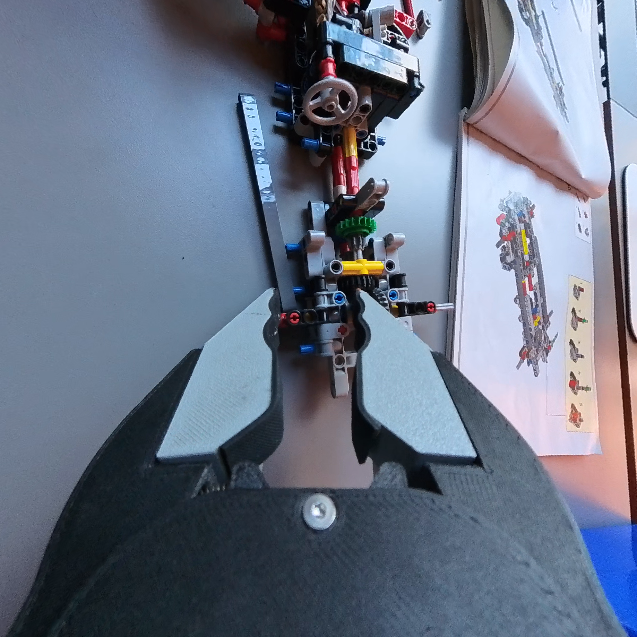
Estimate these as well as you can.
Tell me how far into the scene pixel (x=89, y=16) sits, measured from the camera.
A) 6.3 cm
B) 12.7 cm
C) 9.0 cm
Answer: B
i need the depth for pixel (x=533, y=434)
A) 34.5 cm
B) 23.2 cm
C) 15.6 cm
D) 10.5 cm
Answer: B
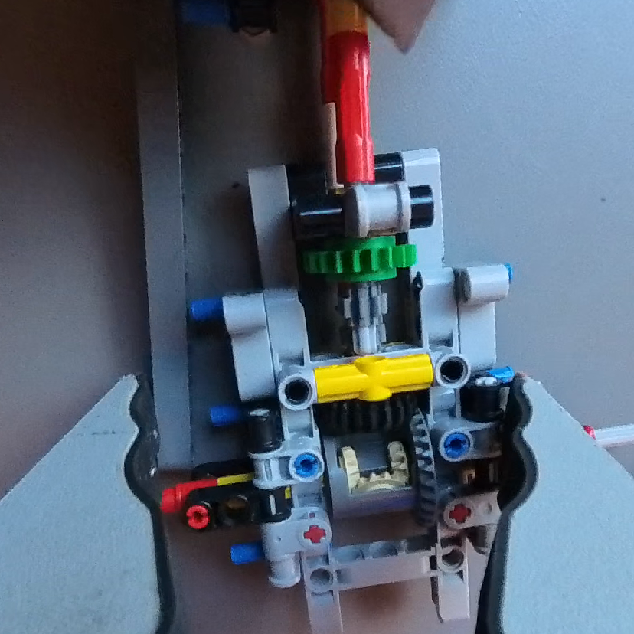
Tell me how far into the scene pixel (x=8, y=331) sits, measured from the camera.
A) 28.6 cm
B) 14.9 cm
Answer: B
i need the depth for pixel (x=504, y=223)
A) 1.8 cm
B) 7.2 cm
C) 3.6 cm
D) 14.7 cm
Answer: D
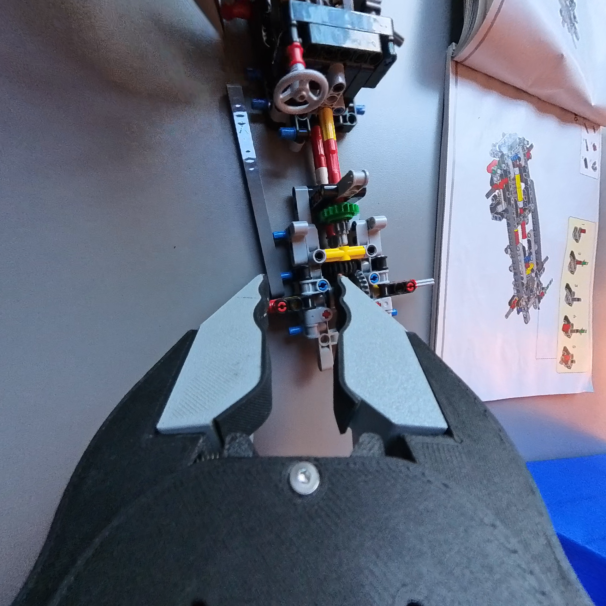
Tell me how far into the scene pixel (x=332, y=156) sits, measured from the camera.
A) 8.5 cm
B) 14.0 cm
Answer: B
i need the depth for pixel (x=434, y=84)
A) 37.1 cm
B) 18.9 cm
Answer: B
